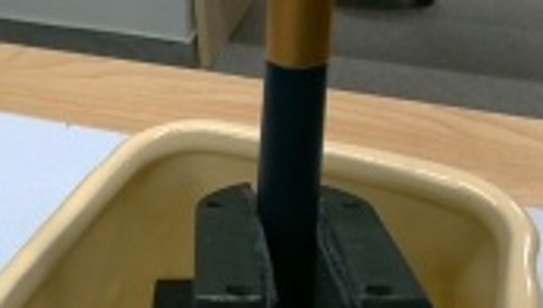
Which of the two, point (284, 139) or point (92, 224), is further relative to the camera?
point (92, 224)

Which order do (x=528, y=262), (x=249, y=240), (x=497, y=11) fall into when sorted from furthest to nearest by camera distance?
(x=497, y=11) > (x=528, y=262) > (x=249, y=240)

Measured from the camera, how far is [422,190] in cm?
13.0

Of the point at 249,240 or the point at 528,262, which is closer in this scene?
the point at 249,240

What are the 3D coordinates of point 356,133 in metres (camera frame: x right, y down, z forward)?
(0.042, -0.010, 0.352)

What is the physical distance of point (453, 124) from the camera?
1.193 ft

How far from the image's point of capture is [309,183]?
3.56 inches

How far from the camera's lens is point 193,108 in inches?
14.72

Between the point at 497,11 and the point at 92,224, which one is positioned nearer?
the point at 92,224

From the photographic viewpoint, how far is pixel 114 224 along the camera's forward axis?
0.13m

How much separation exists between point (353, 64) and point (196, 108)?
1249 millimetres

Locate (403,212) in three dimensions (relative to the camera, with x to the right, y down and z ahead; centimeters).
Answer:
(2.5, 1.1, 13.5)

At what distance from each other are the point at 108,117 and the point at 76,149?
0.06m

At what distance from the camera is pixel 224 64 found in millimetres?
1566

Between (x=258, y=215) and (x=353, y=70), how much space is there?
1.50m

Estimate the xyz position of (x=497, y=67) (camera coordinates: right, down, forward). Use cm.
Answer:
(49.6, -18.9, 157.0)

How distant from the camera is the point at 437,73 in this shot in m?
1.56

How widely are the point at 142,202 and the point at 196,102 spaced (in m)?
0.24

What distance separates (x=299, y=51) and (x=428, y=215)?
60 millimetres

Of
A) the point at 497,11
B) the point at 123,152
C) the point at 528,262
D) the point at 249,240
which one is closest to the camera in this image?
the point at 249,240

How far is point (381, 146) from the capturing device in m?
0.34

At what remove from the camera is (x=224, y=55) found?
159.9 centimetres
